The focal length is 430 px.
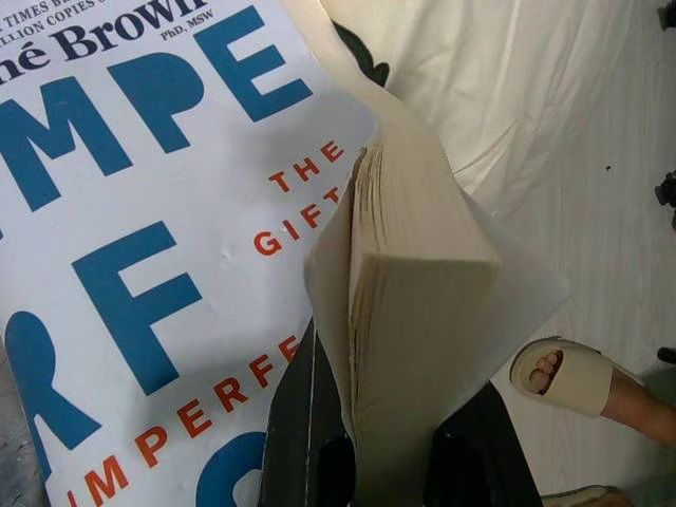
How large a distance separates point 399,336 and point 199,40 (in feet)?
0.41

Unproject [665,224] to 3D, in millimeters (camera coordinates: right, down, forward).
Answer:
(633, -47, 807)

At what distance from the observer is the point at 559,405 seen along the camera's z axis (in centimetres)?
67.8

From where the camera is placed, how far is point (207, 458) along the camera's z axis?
9.7cm

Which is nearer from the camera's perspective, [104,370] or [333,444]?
[333,444]

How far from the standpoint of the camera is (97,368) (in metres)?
0.10

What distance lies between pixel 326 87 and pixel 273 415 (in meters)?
0.11

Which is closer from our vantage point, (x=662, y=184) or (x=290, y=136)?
(x=290, y=136)

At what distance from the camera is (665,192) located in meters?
0.81

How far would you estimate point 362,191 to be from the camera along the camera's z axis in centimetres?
7.0

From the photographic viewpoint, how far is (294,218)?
12.3 centimetres

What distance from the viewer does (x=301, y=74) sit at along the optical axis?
0.14 metres

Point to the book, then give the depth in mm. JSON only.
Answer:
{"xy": [158, 243], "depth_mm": 114}

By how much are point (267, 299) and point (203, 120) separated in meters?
0.06

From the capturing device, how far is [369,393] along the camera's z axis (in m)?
0.06

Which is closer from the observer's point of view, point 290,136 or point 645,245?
point 290,136

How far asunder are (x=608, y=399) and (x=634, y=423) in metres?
0.07

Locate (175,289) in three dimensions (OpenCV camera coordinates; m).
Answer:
(-0.041, 0.011, 0.110)
